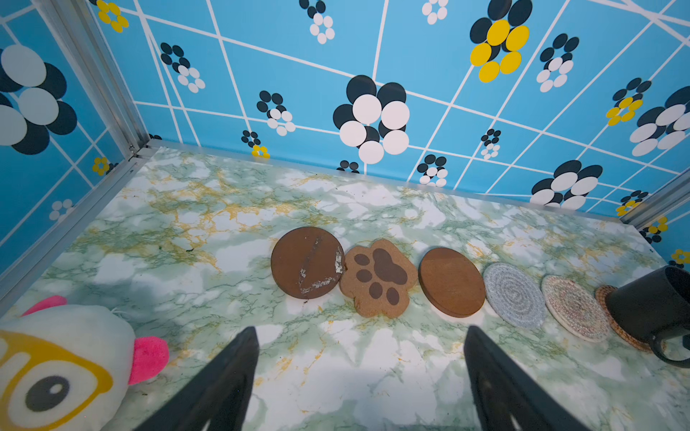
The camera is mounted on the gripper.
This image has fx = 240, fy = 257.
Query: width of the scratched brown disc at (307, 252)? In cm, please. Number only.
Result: 10.9
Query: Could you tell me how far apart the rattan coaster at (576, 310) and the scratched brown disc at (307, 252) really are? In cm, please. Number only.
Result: 45.8
